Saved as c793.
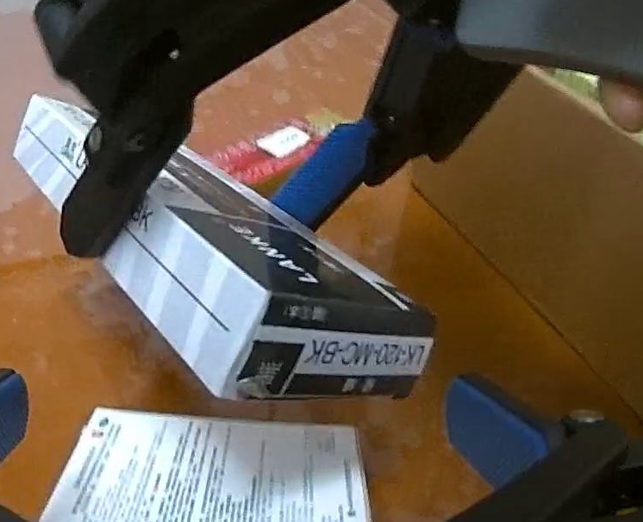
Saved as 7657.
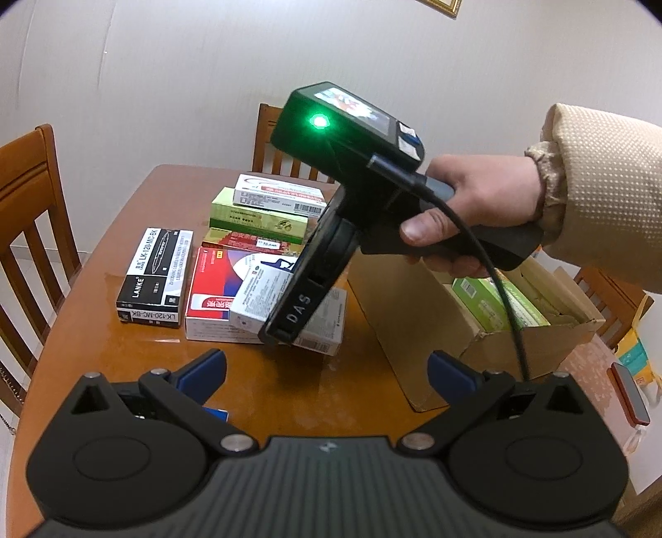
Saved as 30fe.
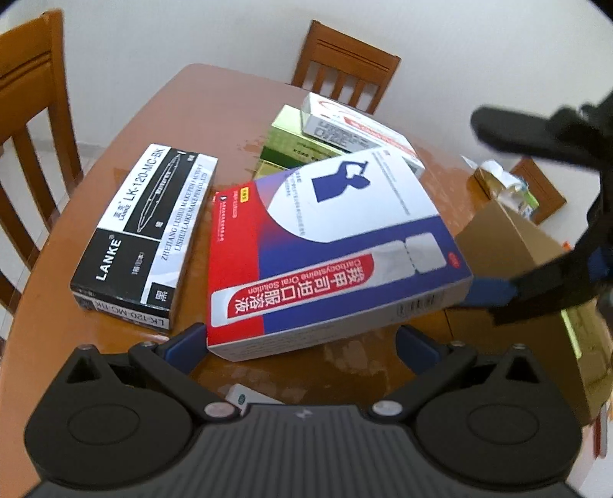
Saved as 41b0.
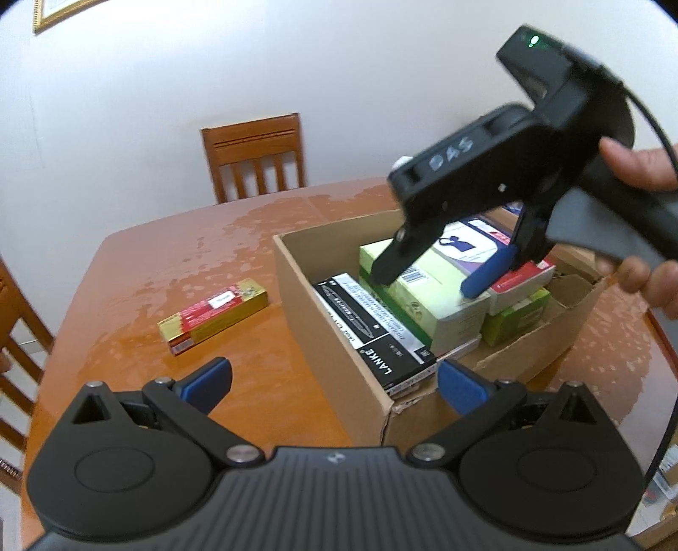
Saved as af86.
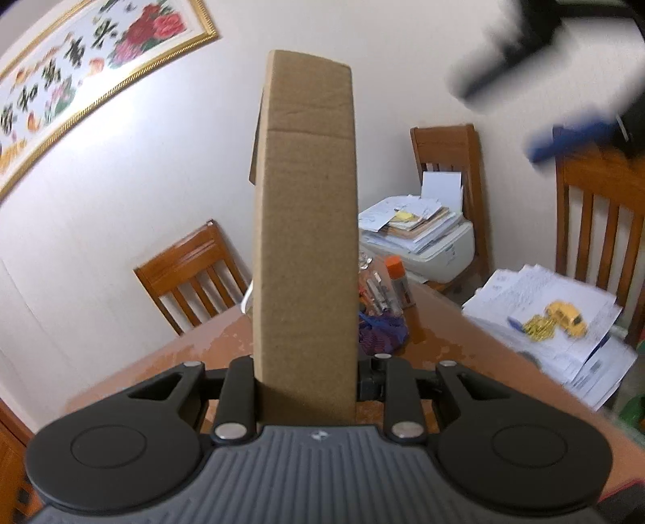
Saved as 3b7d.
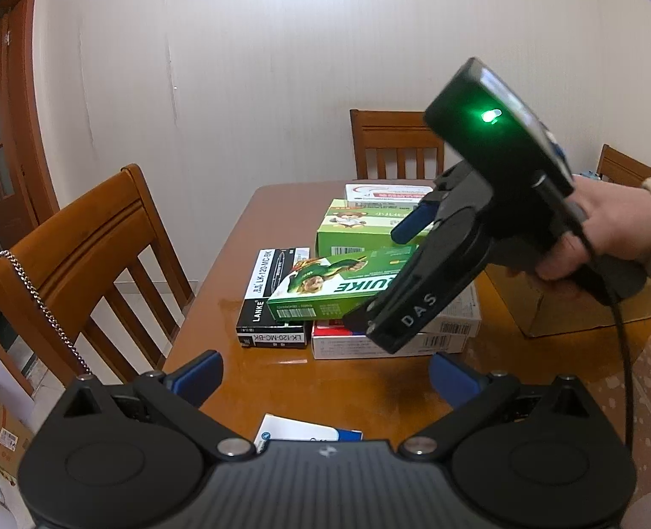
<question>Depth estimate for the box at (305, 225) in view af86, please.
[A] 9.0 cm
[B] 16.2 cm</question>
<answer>A</answer>
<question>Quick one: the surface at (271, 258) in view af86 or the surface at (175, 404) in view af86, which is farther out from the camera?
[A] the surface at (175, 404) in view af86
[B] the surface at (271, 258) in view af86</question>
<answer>B</answer>
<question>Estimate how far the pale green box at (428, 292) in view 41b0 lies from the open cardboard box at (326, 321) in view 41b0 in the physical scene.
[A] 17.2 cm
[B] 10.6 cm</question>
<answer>B</answer>
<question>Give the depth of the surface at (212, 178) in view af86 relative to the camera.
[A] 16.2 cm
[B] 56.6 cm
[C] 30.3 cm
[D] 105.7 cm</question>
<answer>D</answer>
